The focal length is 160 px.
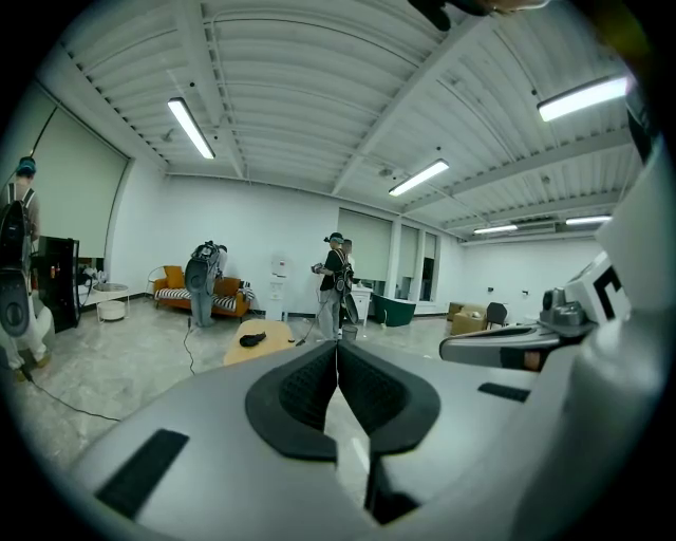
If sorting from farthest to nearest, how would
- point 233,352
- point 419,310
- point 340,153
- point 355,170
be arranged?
point 419,310 > point 355,170 > point 340,153 > point 233,352

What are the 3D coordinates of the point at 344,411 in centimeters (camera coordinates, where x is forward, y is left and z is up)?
(99.0, -6.8, -114.5)

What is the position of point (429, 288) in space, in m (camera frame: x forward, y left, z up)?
(4.557, -2.920, -0.729)

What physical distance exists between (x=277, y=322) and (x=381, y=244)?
310.7 centimetres

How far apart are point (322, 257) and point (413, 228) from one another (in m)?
2.803

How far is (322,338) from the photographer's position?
2.320 metres

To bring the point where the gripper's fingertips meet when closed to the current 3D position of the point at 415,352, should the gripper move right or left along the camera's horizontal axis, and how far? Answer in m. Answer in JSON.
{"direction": "right", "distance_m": 1.162}

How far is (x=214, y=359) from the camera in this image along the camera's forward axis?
1263 mm

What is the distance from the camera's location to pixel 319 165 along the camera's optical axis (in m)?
2.459

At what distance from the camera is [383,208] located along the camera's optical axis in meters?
3.517

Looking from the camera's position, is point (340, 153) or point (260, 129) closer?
point (260, 129)

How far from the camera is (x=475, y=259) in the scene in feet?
14.405

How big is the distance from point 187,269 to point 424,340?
3781 millimetres

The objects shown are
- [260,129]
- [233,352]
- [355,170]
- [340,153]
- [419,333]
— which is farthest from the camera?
[419,333]

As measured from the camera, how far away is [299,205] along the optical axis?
310.4cm

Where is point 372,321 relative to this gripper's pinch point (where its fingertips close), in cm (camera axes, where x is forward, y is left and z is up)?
(325.6, -79.0, -118.7)

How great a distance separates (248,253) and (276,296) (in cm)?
99.6

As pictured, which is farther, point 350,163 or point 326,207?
point 326,207

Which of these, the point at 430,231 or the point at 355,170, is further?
the point at 430,231

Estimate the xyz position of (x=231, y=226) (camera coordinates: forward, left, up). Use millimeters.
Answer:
(2694, 1998, 751)

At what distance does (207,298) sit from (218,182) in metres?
2.331

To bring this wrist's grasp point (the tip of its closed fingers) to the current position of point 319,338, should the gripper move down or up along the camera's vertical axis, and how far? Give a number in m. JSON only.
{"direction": "down", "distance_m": 1.064}

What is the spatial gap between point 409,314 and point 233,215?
4.207m

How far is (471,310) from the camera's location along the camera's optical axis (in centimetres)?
285.5

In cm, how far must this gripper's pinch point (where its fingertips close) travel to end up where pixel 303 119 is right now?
230.4

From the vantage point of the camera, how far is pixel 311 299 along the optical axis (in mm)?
3205

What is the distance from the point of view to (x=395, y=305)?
9.919ft
